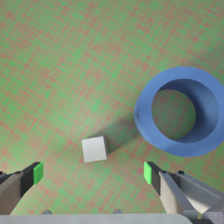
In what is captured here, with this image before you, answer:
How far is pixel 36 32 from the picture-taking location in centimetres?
23.6

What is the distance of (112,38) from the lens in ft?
0.751

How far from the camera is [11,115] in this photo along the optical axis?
22.2cm

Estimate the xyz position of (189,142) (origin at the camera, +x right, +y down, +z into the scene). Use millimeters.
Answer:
(92, 36, 168)

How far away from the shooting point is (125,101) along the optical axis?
0.216 meters

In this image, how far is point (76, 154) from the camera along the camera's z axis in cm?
21.1

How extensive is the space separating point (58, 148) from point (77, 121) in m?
0.050

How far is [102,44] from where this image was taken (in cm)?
22.8

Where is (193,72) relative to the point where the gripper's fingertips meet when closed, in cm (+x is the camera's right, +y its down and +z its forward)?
(11.5, -10.8, 2.1)

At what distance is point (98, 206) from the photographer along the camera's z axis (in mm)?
201

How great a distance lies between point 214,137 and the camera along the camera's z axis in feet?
0.522

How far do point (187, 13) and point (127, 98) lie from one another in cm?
16.9

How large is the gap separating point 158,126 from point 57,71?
0.184m

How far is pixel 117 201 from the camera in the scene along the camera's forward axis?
0.201 metres

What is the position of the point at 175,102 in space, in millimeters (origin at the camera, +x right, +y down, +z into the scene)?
(96, -14, 213)

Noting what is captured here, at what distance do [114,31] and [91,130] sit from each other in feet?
0.548

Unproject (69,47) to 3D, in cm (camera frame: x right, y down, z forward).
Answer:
(-7.1, -10.8, 23.0)

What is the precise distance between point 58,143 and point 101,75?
0.127 m
